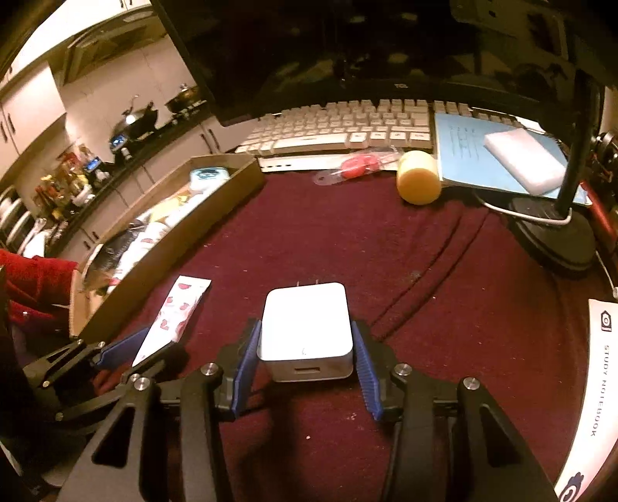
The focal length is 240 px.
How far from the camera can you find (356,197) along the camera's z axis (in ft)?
0.710

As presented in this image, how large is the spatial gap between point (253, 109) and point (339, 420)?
466 millimetres

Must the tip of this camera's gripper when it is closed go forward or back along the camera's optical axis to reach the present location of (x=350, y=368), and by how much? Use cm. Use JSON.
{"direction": "back", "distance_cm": 2.3}

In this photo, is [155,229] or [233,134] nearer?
[155,229]

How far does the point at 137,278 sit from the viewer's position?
19.4 centimetres

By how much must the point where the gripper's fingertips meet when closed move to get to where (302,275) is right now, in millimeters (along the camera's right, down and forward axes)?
(-4, -26, 44)

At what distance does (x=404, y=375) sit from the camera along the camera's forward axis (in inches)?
2.81

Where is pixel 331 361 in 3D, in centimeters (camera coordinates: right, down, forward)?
(1.1, 4.5, 10.1)

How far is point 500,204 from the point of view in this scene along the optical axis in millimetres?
153

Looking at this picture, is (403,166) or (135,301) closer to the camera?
(403,166)

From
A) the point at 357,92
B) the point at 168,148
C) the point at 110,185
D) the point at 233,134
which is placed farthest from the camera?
the point at 233,134

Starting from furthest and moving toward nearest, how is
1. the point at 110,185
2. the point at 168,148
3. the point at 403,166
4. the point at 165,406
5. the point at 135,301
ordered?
1. the point at 168,148
2. the point at 110,185
3. the point at 135,301
4. the point at 403,166
5. the point at 165,406

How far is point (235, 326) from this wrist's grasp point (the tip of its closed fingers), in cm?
6.0

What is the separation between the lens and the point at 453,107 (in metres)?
0.227

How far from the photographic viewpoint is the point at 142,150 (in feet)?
2.652

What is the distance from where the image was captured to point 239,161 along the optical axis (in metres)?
0.289

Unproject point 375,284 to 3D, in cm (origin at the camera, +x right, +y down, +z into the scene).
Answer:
(4.5, 1.5, 15.1)

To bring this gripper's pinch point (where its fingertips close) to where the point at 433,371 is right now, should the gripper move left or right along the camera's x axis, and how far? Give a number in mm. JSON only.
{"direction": "right", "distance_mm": 66}

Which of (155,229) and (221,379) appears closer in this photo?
(221,379)

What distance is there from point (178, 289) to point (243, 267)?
6.1 centimetres

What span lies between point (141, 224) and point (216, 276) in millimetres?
193

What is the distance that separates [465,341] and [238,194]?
26.1 centimetres

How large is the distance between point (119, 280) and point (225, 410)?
21.1 cm

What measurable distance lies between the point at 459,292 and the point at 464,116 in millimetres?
249

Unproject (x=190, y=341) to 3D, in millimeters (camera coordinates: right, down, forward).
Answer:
(-88, 61, 158)

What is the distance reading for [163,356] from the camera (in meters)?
0.129

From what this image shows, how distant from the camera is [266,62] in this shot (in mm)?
279
